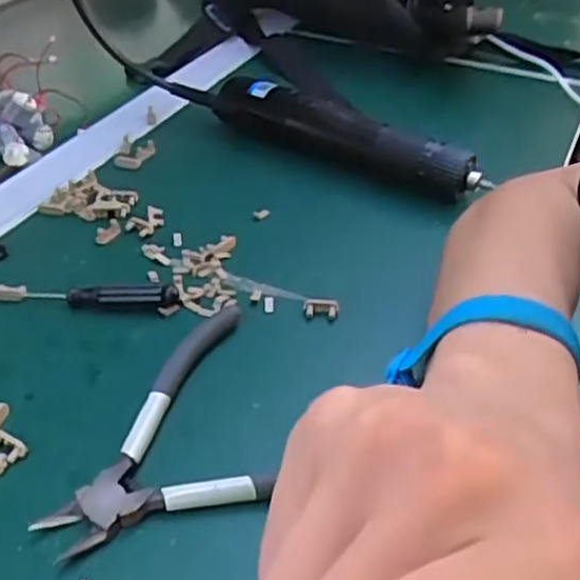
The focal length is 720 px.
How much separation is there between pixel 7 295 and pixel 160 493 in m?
0.164

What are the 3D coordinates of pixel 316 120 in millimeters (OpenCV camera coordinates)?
(18, -119, 509)

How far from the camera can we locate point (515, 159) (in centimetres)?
62.2

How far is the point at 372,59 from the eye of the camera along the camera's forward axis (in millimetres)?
688

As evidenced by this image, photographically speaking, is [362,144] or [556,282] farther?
[362,144]

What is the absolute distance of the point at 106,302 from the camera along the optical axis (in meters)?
0.386

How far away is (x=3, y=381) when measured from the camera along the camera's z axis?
348 mm

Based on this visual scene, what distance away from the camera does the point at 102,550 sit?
0.911 ft

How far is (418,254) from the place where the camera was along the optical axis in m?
0.462

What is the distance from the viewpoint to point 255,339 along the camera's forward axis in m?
0.378

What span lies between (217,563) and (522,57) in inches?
20.51

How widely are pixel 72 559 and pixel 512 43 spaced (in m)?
0.544

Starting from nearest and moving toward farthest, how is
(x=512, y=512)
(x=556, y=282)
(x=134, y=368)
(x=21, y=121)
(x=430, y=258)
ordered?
(x=512, y=512) < (x=556, y=282) < (x=134, y=368) < (x=430, y=258) < (x=21, y=121)

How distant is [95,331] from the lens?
375 millimetres

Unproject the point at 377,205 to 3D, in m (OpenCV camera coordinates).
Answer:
(0.057, -0.055, 0.474)

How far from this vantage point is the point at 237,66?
659 millimetres

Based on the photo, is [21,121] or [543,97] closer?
[21,121]

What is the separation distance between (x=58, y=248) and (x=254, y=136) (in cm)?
17.9

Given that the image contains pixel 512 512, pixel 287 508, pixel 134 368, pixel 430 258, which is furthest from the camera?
pixel 430 258

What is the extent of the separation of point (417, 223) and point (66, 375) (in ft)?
0.806

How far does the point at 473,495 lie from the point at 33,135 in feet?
1.606

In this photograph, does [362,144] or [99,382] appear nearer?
[99,382]

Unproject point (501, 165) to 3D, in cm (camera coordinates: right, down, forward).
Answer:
(18.0, -10.6, 62.2)
